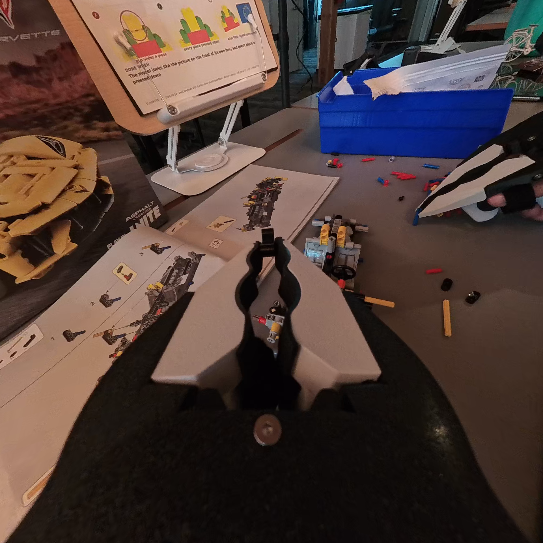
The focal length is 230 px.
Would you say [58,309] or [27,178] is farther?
[58,309]

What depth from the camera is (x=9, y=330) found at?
256 millimetres

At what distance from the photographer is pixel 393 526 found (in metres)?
0.038

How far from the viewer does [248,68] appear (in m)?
0.393

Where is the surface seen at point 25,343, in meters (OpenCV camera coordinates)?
(-0.267, 0.078, 0.247)

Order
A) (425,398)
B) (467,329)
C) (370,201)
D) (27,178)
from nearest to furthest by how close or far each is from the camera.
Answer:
1. (425,398)
2. (467,329)
3. (27,178)
4. (370,201)

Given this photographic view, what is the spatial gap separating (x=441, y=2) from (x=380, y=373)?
549.2cm

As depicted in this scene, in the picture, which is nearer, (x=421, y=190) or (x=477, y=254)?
(x=477, y=254)

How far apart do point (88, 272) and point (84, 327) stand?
0.249 ft

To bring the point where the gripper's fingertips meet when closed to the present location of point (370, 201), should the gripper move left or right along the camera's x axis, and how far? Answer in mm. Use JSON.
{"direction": "right", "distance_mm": 153}

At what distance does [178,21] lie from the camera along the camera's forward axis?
320 millimetres

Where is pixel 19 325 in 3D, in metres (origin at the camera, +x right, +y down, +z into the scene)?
(-0.290, 0.062, 0.262)

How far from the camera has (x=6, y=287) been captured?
0.794 feet

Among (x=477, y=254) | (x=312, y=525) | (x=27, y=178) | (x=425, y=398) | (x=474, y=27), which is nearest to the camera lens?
(x=312, y=525)

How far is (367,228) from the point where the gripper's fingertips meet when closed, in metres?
0.189

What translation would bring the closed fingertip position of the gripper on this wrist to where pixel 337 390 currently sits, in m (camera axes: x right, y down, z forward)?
(0.018, 0.047, -0.090)

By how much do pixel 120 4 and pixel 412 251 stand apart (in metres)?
0.468

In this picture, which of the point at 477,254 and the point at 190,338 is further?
the point at 477,254

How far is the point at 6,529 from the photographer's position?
152 mm

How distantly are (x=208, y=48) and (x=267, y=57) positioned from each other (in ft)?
0.394

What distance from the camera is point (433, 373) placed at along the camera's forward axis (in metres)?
0.186

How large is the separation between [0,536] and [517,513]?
32.4 cm

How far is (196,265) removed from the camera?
10.67 inches

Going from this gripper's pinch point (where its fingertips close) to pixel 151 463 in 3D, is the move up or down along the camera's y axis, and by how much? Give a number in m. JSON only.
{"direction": "down", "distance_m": 0.052}

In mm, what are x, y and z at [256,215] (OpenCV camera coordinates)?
(-24, -87, 356)

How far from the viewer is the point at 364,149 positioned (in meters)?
0.449

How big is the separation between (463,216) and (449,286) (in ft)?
0.455
